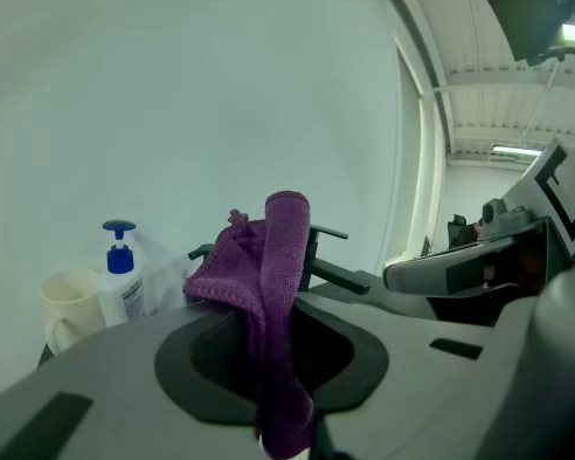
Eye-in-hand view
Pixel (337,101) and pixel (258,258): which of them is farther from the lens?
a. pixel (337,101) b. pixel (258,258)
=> a. pixel (337,101)
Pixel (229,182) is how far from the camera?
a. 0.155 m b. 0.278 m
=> b. 0.278 m
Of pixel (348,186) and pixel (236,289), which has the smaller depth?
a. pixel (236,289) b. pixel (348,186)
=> a. pixel (236,289)
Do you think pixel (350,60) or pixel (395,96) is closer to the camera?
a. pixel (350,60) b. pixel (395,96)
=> a. pixel (350,60)
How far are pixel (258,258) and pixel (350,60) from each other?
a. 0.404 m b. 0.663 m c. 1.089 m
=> b. 0.663 m
